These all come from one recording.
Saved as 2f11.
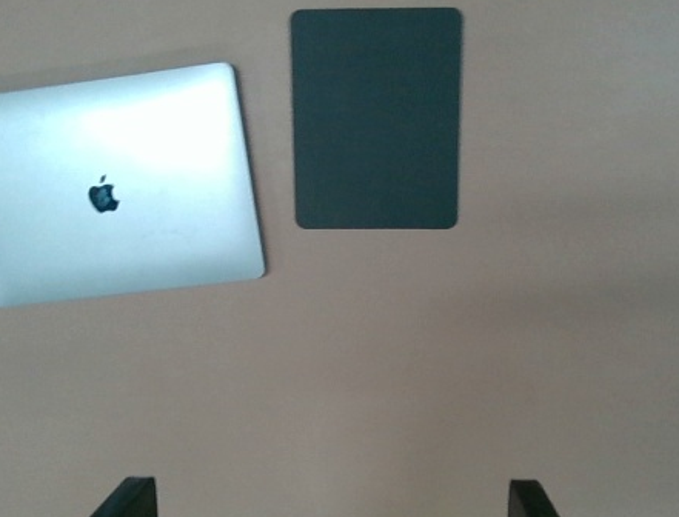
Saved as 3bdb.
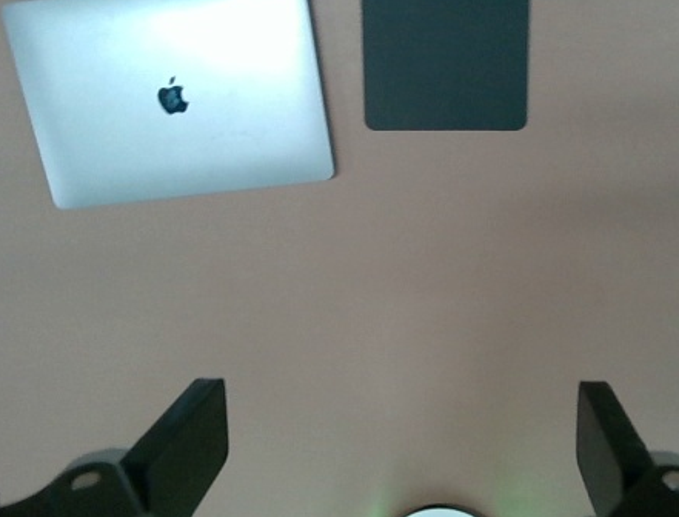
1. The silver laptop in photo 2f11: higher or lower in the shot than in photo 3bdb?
Lower.
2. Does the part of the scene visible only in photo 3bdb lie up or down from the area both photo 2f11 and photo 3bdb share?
Down.
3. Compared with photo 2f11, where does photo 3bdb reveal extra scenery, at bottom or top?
Bottom.
